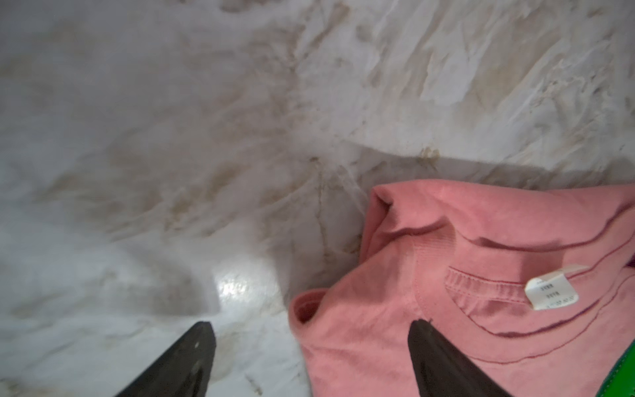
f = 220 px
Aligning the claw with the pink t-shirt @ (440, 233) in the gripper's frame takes 5.8 centimetres right and 3.0 centimetres up.
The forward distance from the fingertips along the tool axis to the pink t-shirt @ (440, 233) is 2.4 centimetres.
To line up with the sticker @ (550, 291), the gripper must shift right.
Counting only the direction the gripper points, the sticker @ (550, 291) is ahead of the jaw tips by 3.0 centimetres.
